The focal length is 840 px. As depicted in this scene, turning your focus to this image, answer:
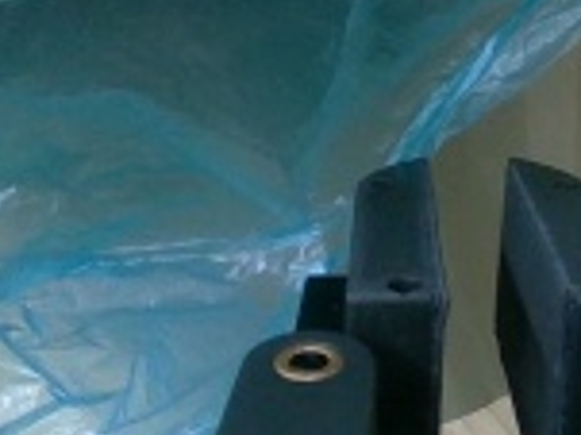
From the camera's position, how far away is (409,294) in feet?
0.25

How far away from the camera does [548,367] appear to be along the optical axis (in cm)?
8.0

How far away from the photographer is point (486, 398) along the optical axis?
0.755 feet

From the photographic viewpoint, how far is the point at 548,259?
83 mm

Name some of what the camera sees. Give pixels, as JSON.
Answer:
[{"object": "tan bin wall", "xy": [571, 102]}]

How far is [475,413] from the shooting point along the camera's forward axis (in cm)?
23.3
